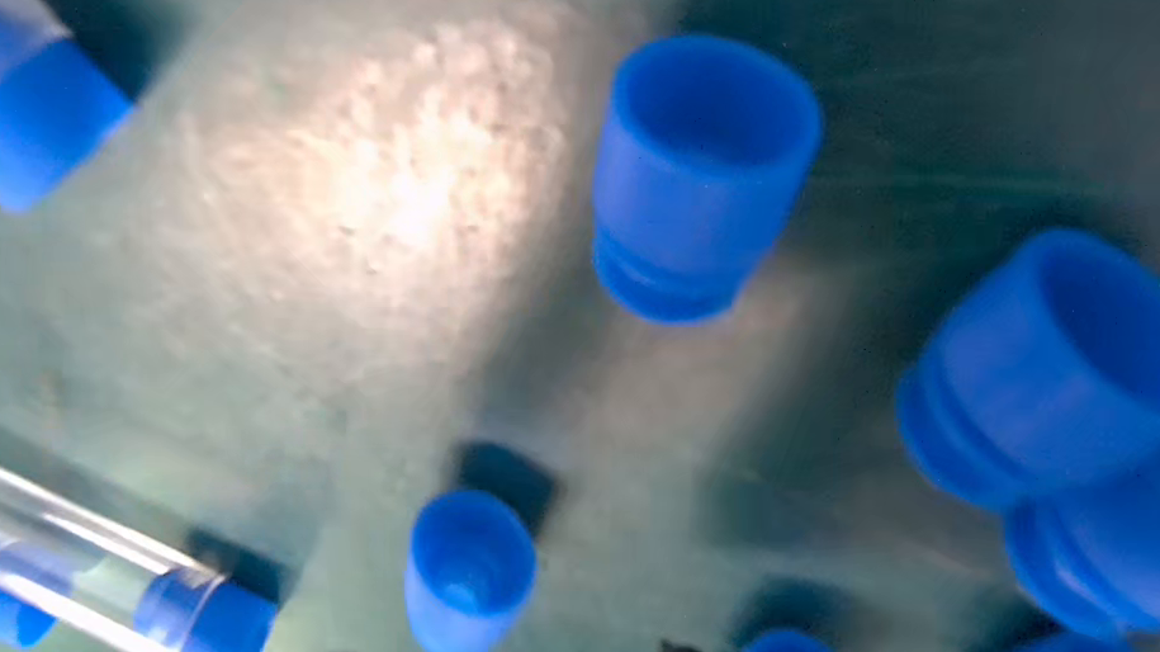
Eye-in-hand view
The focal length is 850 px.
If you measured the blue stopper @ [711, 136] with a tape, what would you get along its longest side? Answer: Probably 2.0 cm.
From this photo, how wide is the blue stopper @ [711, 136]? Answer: About 1.3 cm.
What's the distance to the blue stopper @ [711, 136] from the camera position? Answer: I'd say 5.8 cm.
